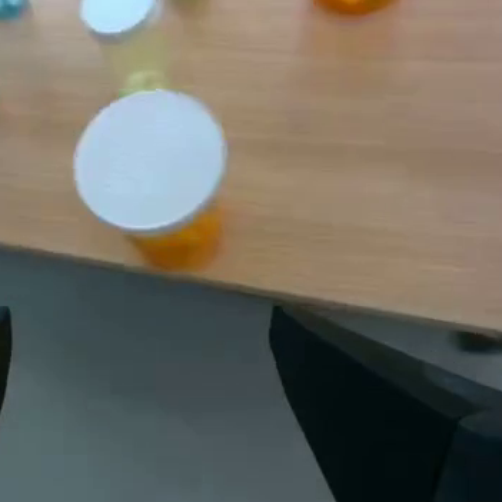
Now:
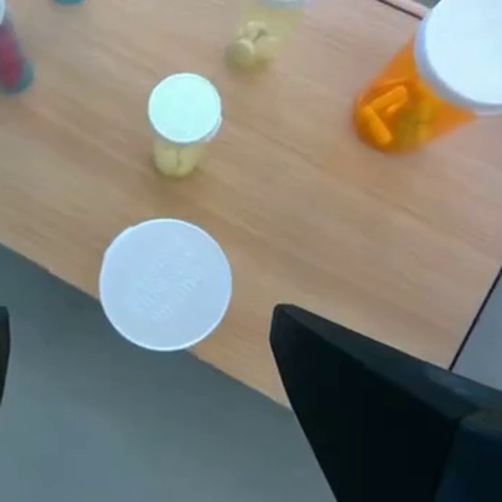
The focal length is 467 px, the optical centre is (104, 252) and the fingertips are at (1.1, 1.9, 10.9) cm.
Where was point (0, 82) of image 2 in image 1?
out of view
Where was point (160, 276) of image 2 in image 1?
[139, 147]
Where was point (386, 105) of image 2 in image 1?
out of view
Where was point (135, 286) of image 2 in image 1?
[113, 168]
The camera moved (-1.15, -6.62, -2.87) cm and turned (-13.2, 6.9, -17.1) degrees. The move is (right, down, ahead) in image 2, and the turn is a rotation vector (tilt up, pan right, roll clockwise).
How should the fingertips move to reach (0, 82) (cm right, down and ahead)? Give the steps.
Same point in image 1: out of view, so can't triangulate
Estimated depth: about 22.7 cm
Right of the camera = (x - centre x) * depth / focal length = (0 - 104) * 22.7 / 467 = -5.1 cm
Down from the camera = (y - centre y) * depth / focal length = (82 - 252) * 22.7 / 467 = -8.3 cm
Offset = (right, down, depth) - fingertips = (-5.1, -8.3, 22.7) - (1.1, 1.9, 10.9) = (-6.2, -10.2, 11.8) cm
If I closed now, would that point be between the fingertips? no
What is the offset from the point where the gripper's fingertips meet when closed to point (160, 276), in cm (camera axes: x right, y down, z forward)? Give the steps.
Same point in image 1: (139, 147)
Lens distortion: small
Without the rotation = (139, 147) rotated by (13.2, -6.9, 17.1) degrees = (132, 36)
Disparity in y = 36 - 276 = -240 px
Pixels from centre = 36 - 252 = -216 px
Depth = (focal length * move down - pixels from centre * move ahead) / disparity = (467 * (-6.62) - (-216) * (-2.87)) / (-240) = (-3091.54 - 619.92) / (-240) = -3711.46 / (-240) = 15.5 cm
Right of the camera = (x - centre x) * depth / focal length = (160 - 104) * 15.5 / 467 = 1.9 cm
Down from the camera = (y - centre y) * depth / focal length = (276 - 252) * 15.5 / 467 = 0.8 cm
Offset = (right, down, depth) - fingertips = (1.9, 0.8, 15.5) - (1.1, 1.9, 10.9) = (0.8, -1.1, 4.6) cm
If I closed now, would that point be between the fingertips? no
